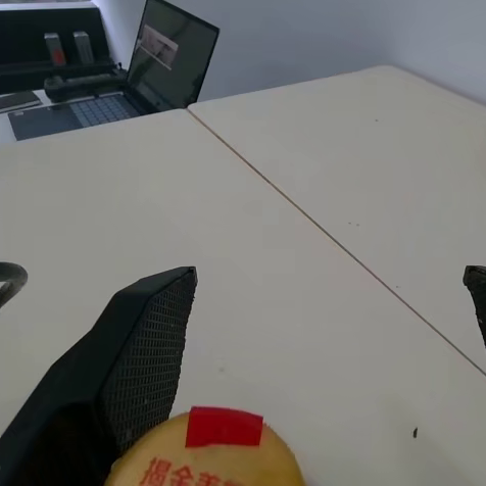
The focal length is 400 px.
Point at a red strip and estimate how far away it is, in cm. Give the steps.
Pixel: (211, 425)
Endpoints: (187, 426), (262, 430)
Apparent size = sqrt((262 - 187)**2 + (430 - 426)**2) = 75 px
True size ~ 1.2 cm
Depth = focal length * true size / apparent size = 400 * 1.2 / 75 = 6.4 cm
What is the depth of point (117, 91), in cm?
95.3
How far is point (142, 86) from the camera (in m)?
0.888
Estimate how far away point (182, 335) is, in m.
0.094
